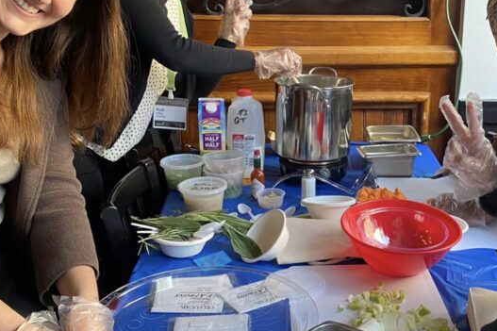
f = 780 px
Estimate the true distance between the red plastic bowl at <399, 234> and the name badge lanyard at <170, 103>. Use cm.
Approx. 80.4 cm.
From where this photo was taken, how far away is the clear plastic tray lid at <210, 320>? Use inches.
Approx. 51.7 in.
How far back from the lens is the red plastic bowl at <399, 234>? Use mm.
Approx. 1582 mm.
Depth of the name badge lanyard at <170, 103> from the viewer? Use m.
Approx. 2.066 m.
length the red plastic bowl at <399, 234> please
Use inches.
Approx. 9.1 in.
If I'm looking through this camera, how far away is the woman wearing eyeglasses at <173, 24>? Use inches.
Approx. 89.4 in.
